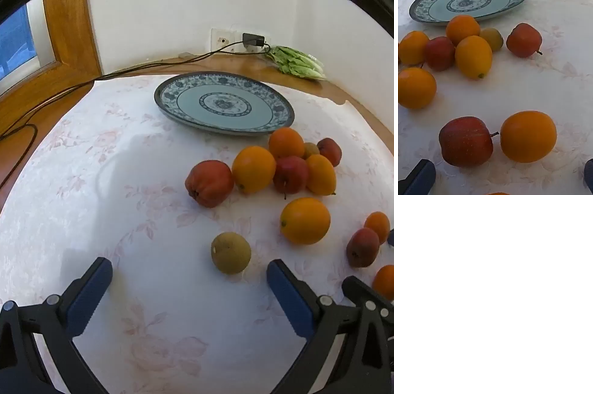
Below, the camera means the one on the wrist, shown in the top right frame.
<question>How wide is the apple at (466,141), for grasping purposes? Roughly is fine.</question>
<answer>It's about 31mm across.</answer>
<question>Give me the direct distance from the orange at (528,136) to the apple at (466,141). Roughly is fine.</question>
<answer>My estimate is 34mm.</answer>
